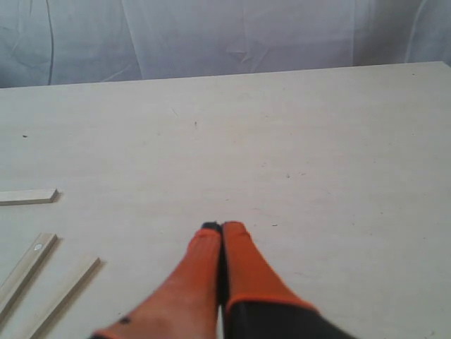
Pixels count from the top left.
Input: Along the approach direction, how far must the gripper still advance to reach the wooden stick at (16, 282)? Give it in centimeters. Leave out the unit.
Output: 16.1
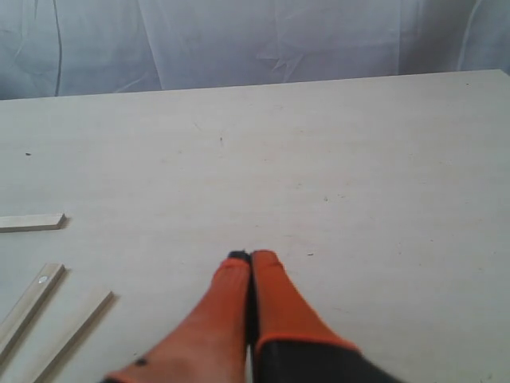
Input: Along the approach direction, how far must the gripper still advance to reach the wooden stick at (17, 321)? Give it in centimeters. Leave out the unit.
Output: 15.9
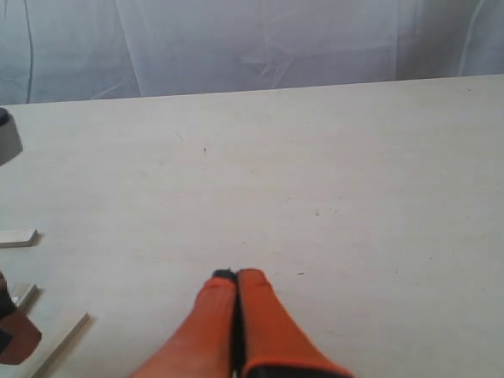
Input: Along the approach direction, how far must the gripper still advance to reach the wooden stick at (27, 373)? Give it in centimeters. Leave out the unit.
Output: 13.4
